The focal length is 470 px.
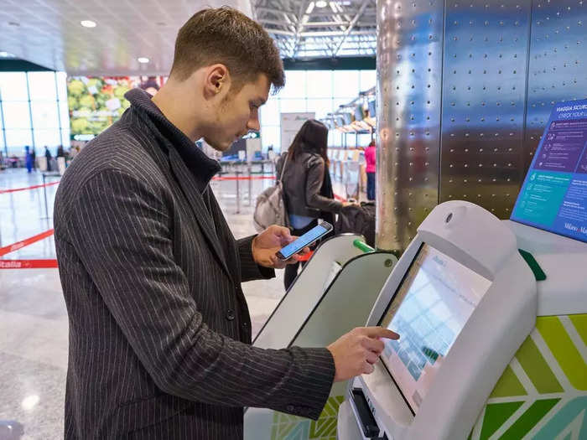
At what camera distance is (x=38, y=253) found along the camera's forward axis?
239 inches

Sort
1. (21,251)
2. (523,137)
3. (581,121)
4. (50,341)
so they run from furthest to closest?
(21,251)
(50,341)
(523,137)
(581,121)

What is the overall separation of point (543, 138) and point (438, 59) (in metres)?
0.67

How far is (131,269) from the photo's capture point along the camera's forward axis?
0.79 meters

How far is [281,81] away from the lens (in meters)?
1.19

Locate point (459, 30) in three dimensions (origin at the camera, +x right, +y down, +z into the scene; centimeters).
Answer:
(60, -69, 171)

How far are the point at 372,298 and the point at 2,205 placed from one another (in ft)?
36.9

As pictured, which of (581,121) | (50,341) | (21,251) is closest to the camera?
(581,121)

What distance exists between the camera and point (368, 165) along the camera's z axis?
9.88 metres

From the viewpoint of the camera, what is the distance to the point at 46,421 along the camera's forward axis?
2.61 m

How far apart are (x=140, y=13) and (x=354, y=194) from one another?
5.53m

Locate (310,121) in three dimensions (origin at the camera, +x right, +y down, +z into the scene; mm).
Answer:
(130, -750, 3559)

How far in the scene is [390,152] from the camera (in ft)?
6.27

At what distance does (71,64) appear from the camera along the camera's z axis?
14344mm

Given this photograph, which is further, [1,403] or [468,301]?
[1,403]

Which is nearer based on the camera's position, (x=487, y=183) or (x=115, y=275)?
(x=115, y=275)

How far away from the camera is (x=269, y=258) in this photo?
1520mm

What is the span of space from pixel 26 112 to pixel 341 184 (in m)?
16.3

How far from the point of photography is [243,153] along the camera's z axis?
443 inches

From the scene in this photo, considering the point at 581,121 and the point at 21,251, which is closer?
the point at 581,121

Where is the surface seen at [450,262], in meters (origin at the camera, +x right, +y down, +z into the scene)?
(0.32, 0.09, 0.95)

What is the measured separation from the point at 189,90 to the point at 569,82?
4.65 ft

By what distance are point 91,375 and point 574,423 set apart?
87 centimetres
